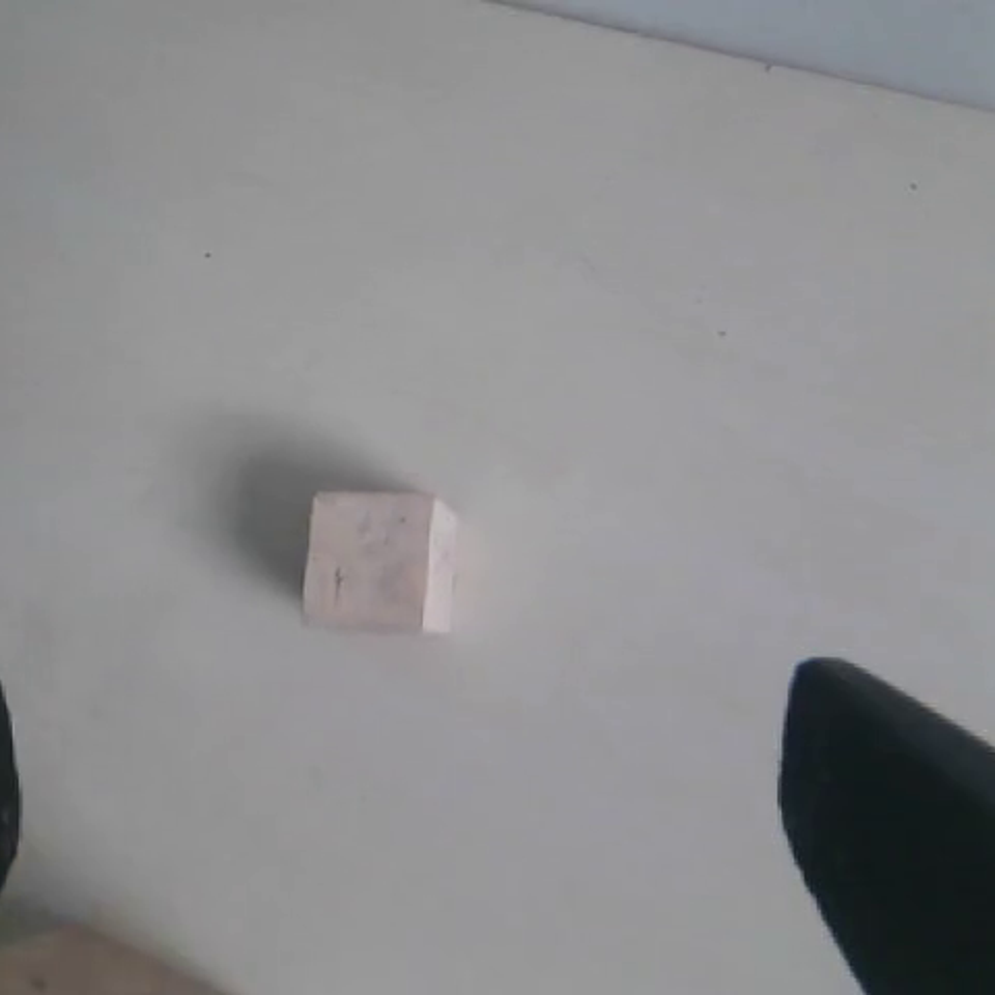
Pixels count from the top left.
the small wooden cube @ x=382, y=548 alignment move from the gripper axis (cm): 0.1 left / 6.3 down
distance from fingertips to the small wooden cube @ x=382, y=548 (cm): 19.7
